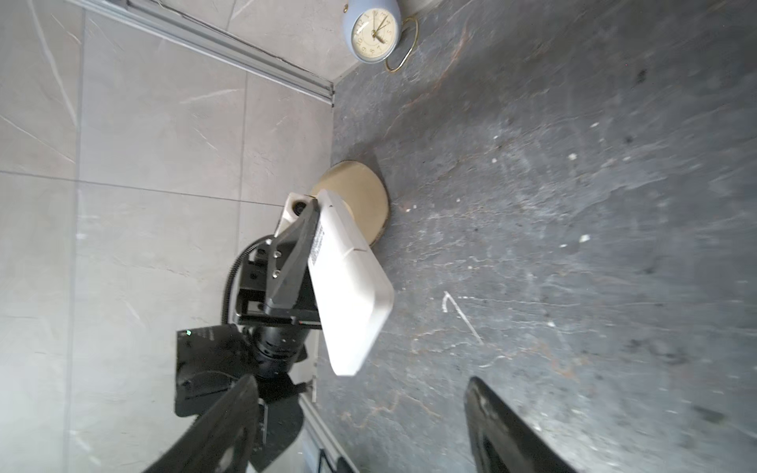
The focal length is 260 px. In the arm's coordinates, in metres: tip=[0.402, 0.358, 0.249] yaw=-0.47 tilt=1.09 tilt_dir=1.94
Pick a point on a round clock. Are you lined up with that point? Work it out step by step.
Round clock: pixel (375, 32)
Spot straight below the gripper: (579, 326)
Error right in the image ≈ -0.183 m
Error up in the image ≈ 0.379 m
Image right, in the arm's axes = (cos(yaw), sin(yaw)) = (cos(-0.47), sin(-0.47)) = (0.892, -0.453)
Image up, in the arm's axes = (-sin(yaw), cos(yaw)) = (0.453, 0.892)
Move = error right * image right + error up * image up = -0.183 * (0.892, -0.453) + 0.379 * (0.453, 0.892) = (0.008, 0.421) m
Target = tip + move = (0.402, 0.358) + (0.008, 0.421) = (0.410, 0.779) m
Distance to move = sqrt(0.008^2 + 0.421^2) = 0.421 m
Lined up (within 0.02 m)? 0.421 >= 0.02, so no
